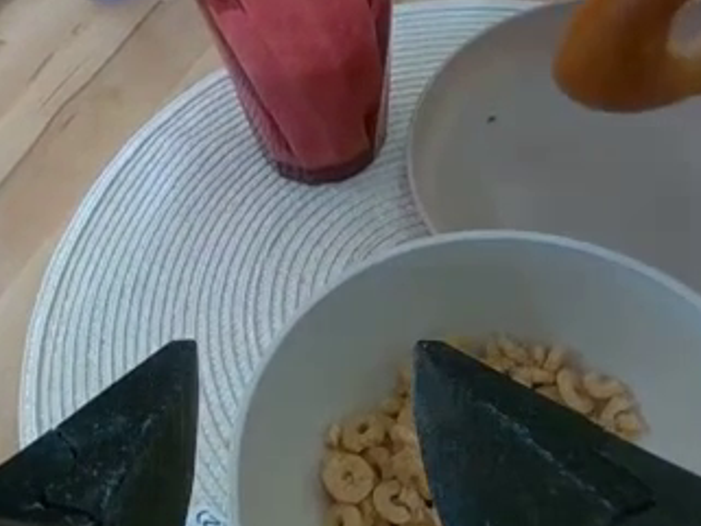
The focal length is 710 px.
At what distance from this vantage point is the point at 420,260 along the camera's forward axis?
23.4 centimetres

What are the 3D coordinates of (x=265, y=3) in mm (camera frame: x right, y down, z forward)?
(-30, -91, 243)

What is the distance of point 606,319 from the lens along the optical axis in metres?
0.23

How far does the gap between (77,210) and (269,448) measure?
191 mm

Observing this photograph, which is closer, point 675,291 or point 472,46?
point 675,291

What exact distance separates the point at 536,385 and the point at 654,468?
178 mm

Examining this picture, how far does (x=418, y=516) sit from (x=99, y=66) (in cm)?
31.5

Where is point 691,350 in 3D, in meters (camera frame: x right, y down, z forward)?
(0.096, 0.025, 0.220)

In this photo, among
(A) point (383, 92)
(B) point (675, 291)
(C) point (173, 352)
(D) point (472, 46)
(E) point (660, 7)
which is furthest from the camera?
(D) point (472, 46)

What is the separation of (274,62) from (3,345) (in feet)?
0.59

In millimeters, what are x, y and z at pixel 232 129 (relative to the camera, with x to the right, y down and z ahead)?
(-62, -70, 365)

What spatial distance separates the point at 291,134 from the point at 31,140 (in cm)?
16.9

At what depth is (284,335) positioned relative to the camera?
0.721ft

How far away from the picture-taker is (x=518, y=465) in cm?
7.7

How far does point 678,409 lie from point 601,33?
125 millimetres

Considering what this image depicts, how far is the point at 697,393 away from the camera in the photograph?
0.22 metres

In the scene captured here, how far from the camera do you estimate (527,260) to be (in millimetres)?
234

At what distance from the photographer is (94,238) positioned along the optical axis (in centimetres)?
33.5

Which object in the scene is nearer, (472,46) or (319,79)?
(319,79)

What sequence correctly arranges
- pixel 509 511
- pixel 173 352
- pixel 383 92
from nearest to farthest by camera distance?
1. pixel 509 511
2. pixel 173 352
3. pixel 383 92

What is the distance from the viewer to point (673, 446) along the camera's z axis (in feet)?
0.76

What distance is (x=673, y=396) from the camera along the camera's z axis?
22.9 cm

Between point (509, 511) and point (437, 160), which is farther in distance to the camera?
point (437, 160)
